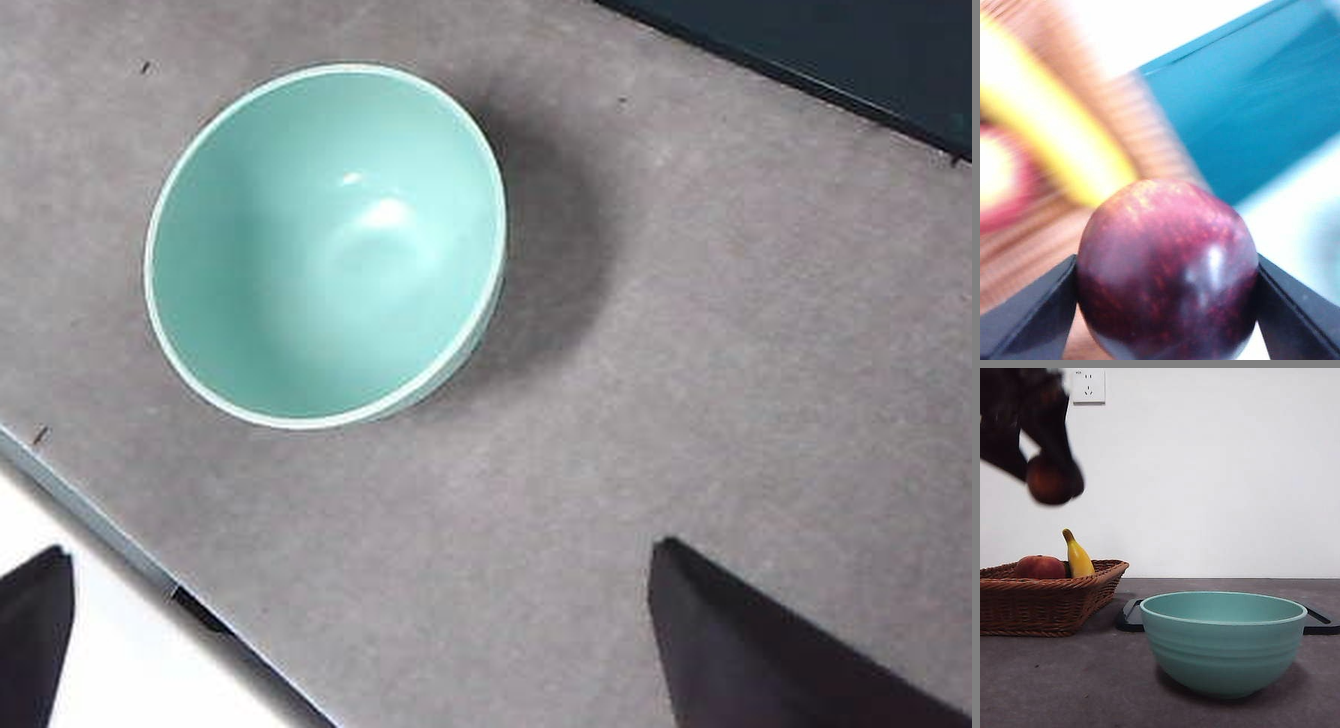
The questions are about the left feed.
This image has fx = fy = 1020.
measured fingertip distance to the teal bowl at (326,249):
25.5 cm.
